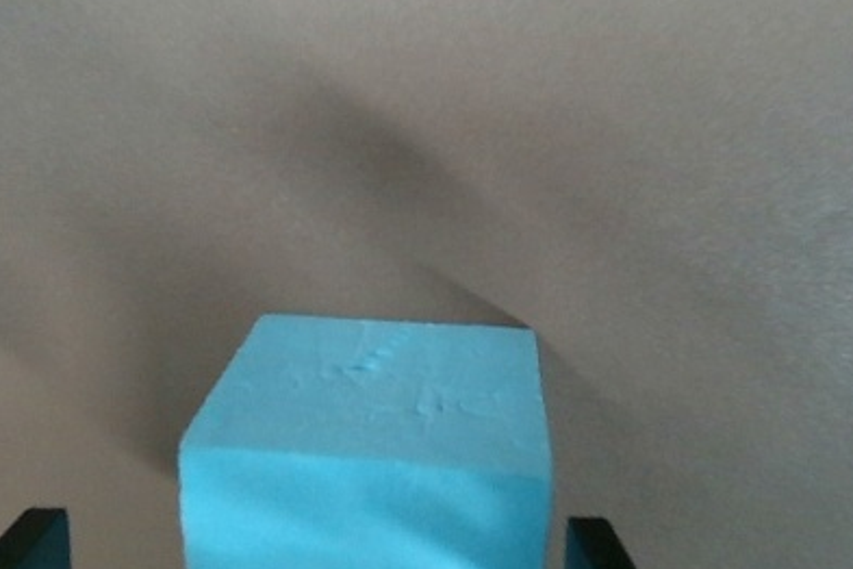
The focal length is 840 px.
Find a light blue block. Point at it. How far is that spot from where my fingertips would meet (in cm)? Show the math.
Where the fingertips would meet: pixel (318, 560), depth ≈ 16.4 cm
Light blue block: pixel (367, 465), depth ≈ 13.5 cm
Forward = object depth - fingertip depth = 13.5 - 16.4 = -2.9 cm
Right of the fingertips ≈ 1.0 cm
Down from the fingertips ≈ -2.6 cm
Total distance = √(forward² + right² + down²) = √((-2.9)² + 1.0² + (-2.6)²) = 4.0 cm
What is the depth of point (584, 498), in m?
0.196
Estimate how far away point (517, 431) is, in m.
0.145
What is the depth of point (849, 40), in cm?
16.0
